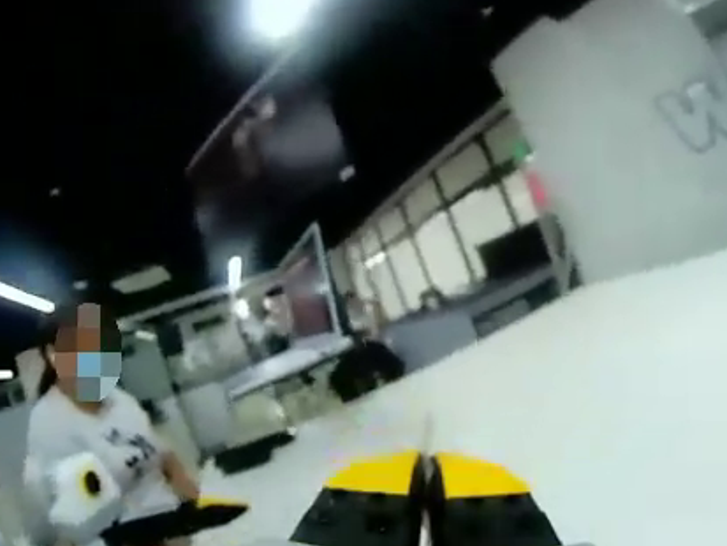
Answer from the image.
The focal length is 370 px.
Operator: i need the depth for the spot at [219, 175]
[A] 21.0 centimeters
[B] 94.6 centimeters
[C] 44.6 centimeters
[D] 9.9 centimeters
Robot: B
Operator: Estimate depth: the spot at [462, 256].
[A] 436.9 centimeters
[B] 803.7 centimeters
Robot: A
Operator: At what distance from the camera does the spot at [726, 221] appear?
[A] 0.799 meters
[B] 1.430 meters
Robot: B
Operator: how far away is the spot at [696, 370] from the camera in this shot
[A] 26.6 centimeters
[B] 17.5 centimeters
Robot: A
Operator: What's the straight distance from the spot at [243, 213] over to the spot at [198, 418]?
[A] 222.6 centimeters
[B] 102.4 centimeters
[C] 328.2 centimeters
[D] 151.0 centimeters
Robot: C
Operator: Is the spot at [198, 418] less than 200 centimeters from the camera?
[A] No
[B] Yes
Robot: A
